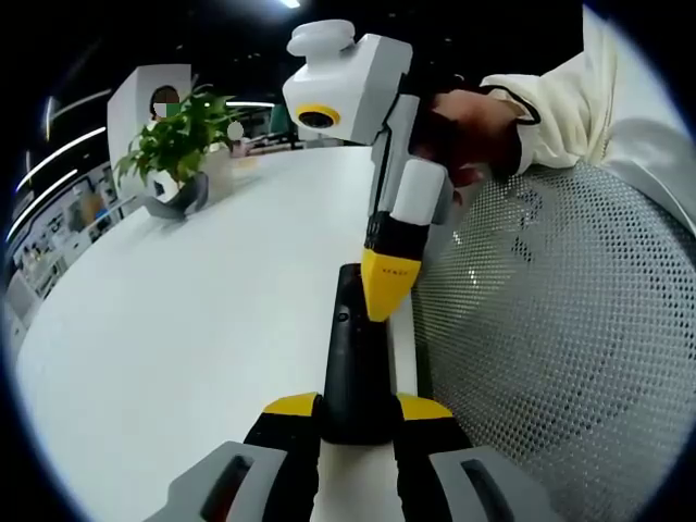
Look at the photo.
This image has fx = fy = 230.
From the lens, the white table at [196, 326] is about 0.162 m away.
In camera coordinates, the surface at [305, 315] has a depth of 0.176 m.
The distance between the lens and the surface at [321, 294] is 0.196 m.
